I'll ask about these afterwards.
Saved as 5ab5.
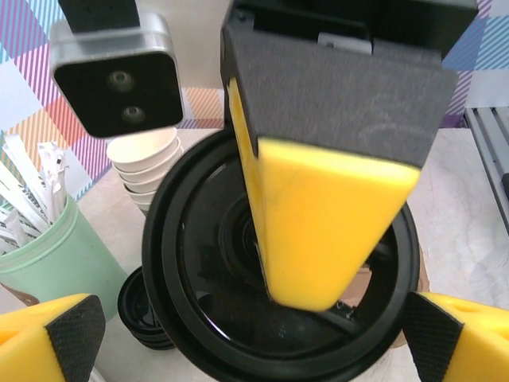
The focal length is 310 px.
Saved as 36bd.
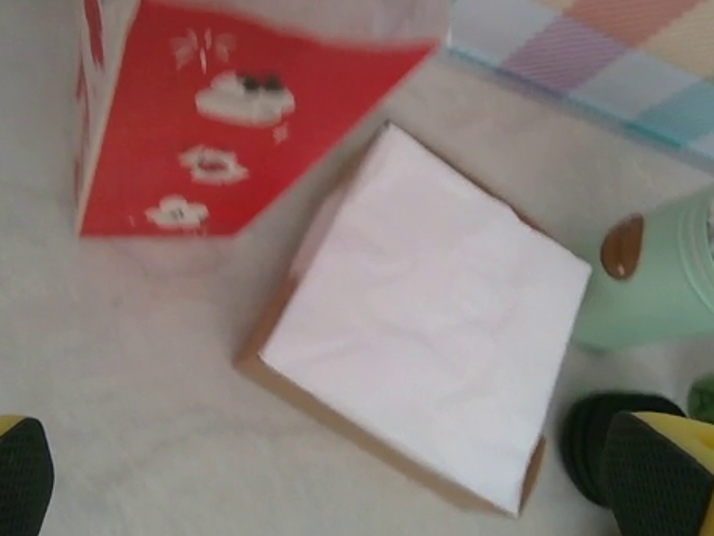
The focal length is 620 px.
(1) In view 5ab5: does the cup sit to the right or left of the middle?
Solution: Left
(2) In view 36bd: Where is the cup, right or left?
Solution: Right
